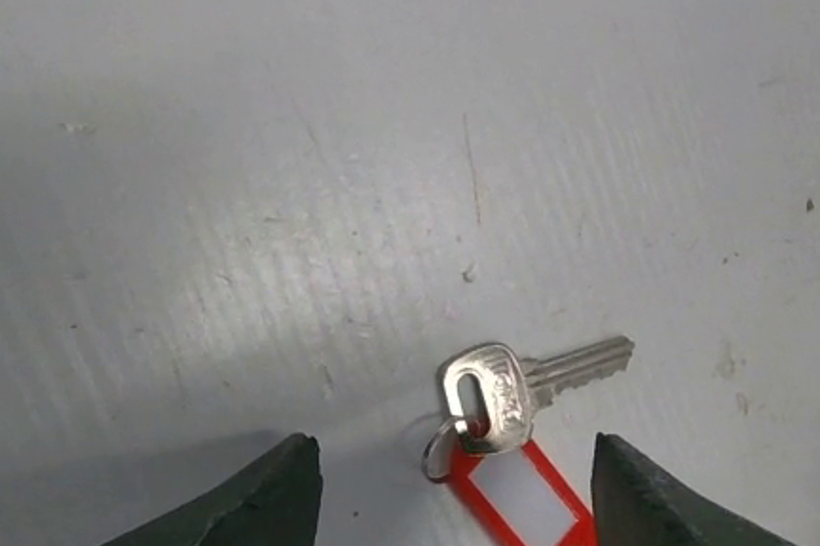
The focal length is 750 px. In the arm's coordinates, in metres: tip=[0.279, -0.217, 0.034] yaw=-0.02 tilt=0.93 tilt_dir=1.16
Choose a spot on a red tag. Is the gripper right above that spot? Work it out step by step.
Red tag: at (519, 499)
Spot straight below the gripper: (425, 436)
Gap right in the picture ≈ 0.024 m
Gap up in the picture ≈ -0.017 m
Picture right, in the arm's axes = (cos(yaw), sin(yaw)) = (cos(-0.02), sin(-0.02)) = (1.000, -0.020)
Picture up, in the arm's axes = (-sin(yaw), cos(yaw)) = (0.020, 1.000)
Move = gap right × picture right + gap up × picture up = 0.024 × (1.000, -0.020) + (-0.017) × (0.020, 1.000) = (0.024, -0.017) m
Target = tip + move = (0.279, -0.217) + (0.024, -0.017) = (0.303, -0.234) m
Distance to move = √(0.024² + (-0.017)²) = 0.029 m
Lined up (within 0.02 m)? 0.029 ≥ 0.02, so no
